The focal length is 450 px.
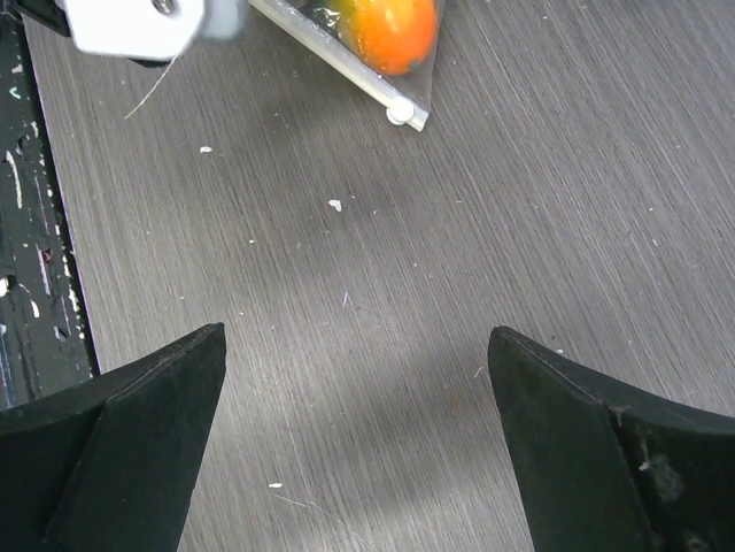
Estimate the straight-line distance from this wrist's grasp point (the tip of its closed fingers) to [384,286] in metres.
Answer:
0.146

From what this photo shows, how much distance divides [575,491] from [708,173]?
284 millimetres

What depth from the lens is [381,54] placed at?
0.917 feet

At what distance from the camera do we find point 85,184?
332 mm

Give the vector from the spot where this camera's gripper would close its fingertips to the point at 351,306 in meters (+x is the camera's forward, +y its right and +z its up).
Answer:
(0.144, -0.004, 0.001)

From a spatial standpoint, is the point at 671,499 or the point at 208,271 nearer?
the point at 671,499

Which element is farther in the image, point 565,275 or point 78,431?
point 565,275

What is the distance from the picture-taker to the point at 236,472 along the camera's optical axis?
0.930 feet

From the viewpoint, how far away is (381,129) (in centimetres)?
31.2

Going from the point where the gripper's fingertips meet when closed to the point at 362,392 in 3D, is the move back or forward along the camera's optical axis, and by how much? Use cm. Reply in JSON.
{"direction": "forward", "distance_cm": 13.4}

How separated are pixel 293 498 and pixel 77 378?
0.554 feet

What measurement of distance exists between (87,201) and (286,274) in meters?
0.163

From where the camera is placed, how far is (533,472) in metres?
0.111

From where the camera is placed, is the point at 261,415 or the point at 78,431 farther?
the point at 261,415

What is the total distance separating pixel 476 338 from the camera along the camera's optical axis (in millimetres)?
281

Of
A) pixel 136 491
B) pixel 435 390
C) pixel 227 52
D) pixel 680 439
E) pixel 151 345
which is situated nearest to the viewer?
pixel 680 439

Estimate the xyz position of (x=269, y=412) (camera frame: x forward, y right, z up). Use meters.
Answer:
(0.288, -0.059, -0.084)

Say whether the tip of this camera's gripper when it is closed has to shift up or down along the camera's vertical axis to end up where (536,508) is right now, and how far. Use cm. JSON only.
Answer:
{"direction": "down", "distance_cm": 3.8}

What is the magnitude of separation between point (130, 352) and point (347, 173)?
192 mm

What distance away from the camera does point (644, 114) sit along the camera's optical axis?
0.962 ft

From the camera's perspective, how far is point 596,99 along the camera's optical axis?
11.76 inches

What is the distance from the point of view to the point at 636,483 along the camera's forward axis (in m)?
0.070

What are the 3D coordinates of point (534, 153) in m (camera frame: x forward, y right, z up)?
(0.297, 0.115, 0.084)

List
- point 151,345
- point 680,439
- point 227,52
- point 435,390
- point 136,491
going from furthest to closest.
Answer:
point 227,52, point 151,345, point 435,390, point 136,491, point 680,439

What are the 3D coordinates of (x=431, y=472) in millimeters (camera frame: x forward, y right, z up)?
(271, 42, -115)

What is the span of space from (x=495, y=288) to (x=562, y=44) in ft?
0.583

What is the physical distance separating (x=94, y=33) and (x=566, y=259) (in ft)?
0.868
